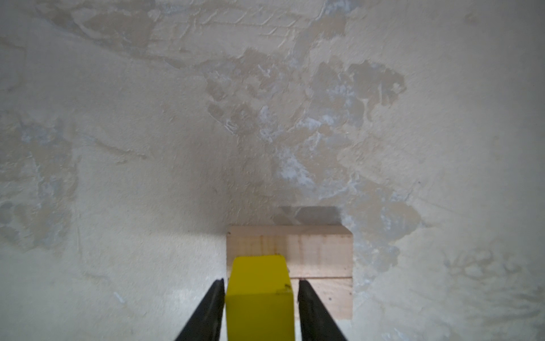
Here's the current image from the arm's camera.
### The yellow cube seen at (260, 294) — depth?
Looks like 8.1 cm.

